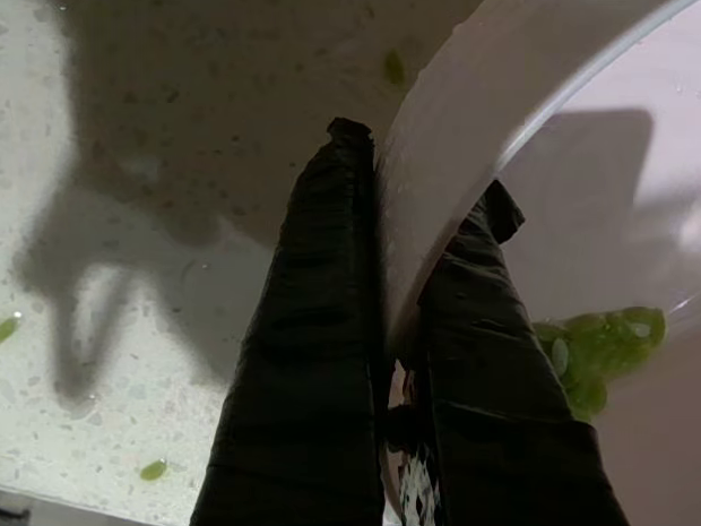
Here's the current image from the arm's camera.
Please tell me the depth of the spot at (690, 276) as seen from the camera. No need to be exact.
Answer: It's roughly 0.18 metres from the lens.
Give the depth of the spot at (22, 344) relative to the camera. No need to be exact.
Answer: 0.18 metres, roughly.
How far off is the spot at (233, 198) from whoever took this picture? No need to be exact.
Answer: It's roughly 0.18 metres from the lens.
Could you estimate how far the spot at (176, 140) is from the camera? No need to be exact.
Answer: 0.17 metres or so.
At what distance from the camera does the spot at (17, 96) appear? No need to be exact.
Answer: About 0.16 metres.
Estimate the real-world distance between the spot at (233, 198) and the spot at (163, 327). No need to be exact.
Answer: About 0.04 metres, straight-line.
